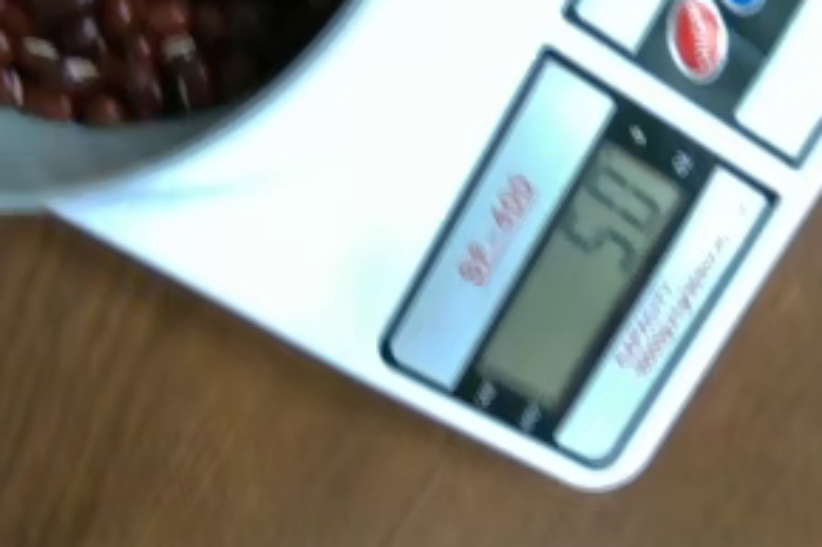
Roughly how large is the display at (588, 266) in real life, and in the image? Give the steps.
True size ≈ 5.1 cm
Edge pixels: (518, 389), (646, 165)
Size in the image = √((646 - 518)² + (389 - 165)²) = 258 px
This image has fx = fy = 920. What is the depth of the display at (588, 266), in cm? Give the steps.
Distance from the camera = focal length × true size / size in the image = 920 × 5.1 / 258 = 18.2 cm
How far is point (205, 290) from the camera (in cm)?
17.8
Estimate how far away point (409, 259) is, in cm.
17.8
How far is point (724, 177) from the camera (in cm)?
18.2
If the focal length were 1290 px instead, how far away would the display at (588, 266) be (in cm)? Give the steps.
Distance from the camera = focal length × true size / size in the image = 1290 × 5.1 / 258 = 25.5 cm
